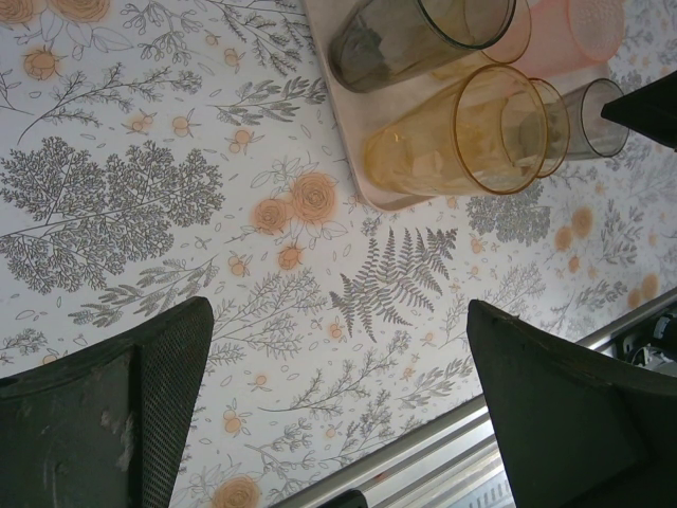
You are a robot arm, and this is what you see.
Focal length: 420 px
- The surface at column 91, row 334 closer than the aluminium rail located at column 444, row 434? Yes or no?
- Yes.
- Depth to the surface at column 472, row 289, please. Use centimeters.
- Around 44.9 cm.
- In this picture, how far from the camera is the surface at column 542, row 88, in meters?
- Around 0.341 m.
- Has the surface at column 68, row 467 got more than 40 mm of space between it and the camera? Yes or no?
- Yes.
